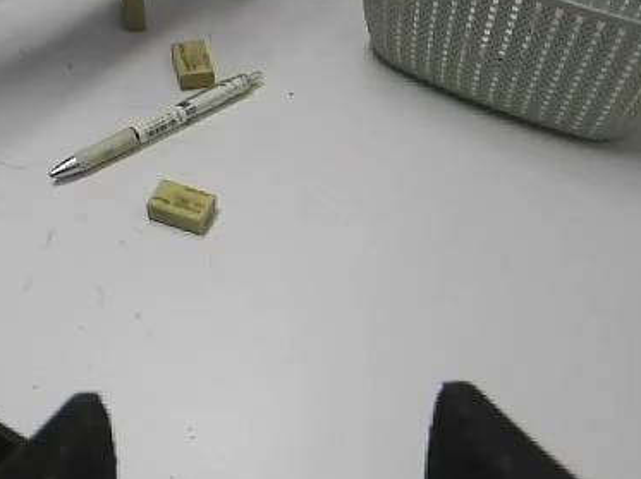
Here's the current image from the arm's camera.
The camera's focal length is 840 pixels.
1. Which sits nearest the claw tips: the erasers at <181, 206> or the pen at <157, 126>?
The erasers
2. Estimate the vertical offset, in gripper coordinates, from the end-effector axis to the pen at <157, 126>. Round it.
5 cm down
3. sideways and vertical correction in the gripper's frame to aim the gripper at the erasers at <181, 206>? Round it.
4 cm to the left; 8 cm down
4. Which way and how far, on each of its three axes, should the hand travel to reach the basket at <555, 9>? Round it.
15 cm to the right; 2 cm up; 35 cm forward
